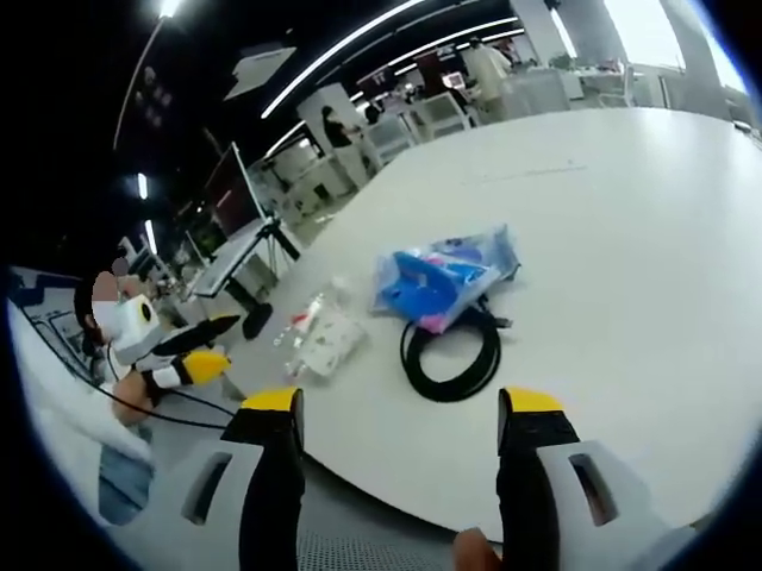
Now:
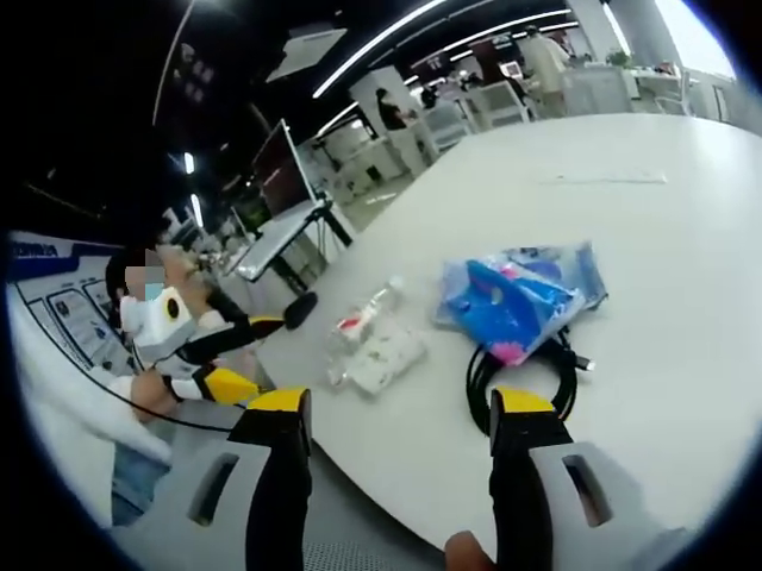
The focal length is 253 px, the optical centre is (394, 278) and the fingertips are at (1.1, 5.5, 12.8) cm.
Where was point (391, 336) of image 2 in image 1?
[334, 322]
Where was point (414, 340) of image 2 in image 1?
[354, 324]
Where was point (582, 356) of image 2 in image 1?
[501, 317]
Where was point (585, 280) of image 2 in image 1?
[500, 256]
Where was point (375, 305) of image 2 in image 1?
[320, 301]
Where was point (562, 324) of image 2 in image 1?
[479, 293]
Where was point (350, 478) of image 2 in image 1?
[311, 456]
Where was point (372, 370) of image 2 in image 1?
[320, 354]
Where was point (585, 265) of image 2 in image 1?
[501, 245]
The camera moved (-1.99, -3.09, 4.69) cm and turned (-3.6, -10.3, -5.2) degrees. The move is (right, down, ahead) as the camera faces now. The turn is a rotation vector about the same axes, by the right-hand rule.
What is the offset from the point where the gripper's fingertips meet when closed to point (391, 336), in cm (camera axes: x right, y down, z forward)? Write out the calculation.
In image 1: (334, 322)
Lens distortion: small
Corrected for the turn = (334, 322) rotated by (3.6, 10.3, 5.2) degrees = (378, 301)
Shift in y = 301 - 336 = -35 px
Pixels from centre = 301 - 278 = 23 px
Depth = (focal length * move down - pixels from centre * move ahead) / shift = (253 * (-3.09) - 23 * 4.69) / (-35) = (-781.77 - 107.87) / (-35) = -889.64 / (-35) = 25.4 cm
Right of the camera ≈ -0.3 cm
Down from the camera ≈ 6.0 cm
From the fingertips = (right, down, depth) - fingertips = (-0.3, 6.0, 25.4) - (1.1, 5.5, 12.8) = (-1.4, 0.5, 12.6) cm
Between the fingers? no
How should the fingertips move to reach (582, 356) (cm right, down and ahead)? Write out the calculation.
In image 1: (501, 317)
Lens distortion: too large to triangulate
Depth ≈ 17.9 cm
Right of the camera ≈ 17.5 cm
Down from the camera ≈ 7.3 cm
From the fingertips = (right, down, depth) - fingertips = (17.5, 7.3, 17.9) - (1.1, 5.5, 12.8) = (16.4, 1.8, 5.1) cm
Between the fingers? no
